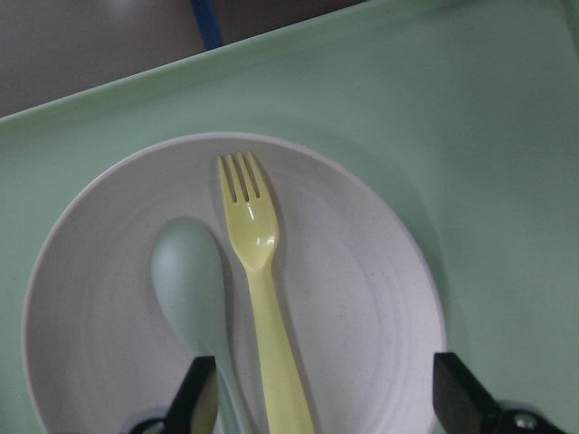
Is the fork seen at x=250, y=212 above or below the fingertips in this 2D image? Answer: above
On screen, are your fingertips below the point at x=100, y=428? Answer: no
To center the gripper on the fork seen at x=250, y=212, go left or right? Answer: left
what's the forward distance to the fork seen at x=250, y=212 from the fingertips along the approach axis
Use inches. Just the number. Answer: 2.0
